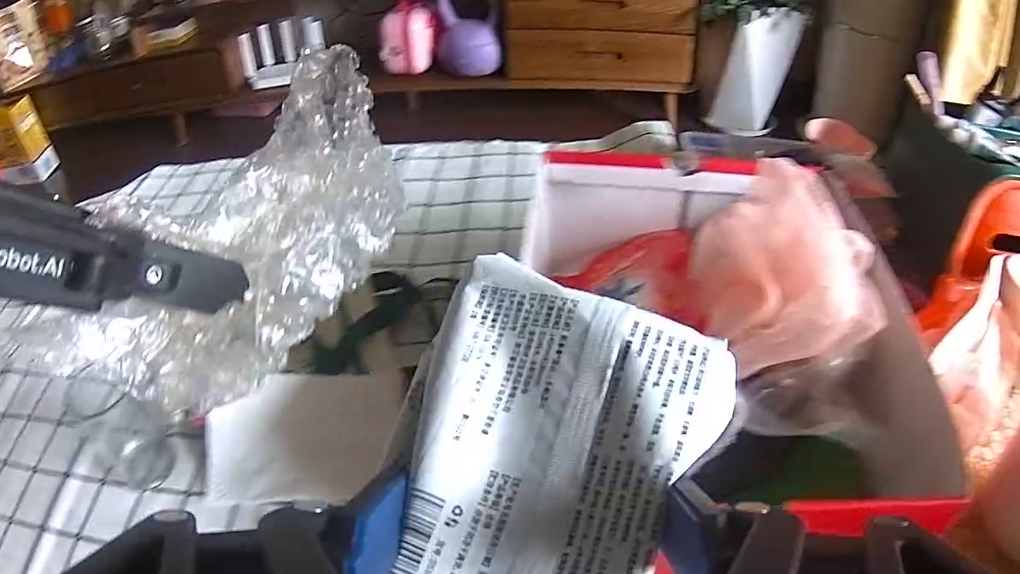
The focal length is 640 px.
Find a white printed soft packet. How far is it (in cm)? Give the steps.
Location: (566, 414)
Opposite edges: (416, 439), (657, 531)
Size in the image = sqrt((657 - 416)^2 + (531 - 439)^2) = 258 px
Physical size: about 5.5 cm
Depth = focal length * physical size / size in the image = 640 * 5.5 / 258 = 13.6 cm
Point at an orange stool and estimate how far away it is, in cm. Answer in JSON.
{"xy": [1011, 235], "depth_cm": 41.9}
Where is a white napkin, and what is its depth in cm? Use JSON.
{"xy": [290, 431], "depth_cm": 37.7}
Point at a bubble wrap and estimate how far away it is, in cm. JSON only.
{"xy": [308, 198], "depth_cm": 17.1}
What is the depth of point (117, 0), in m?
1.754
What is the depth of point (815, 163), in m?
0.535
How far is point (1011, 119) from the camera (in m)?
0.444
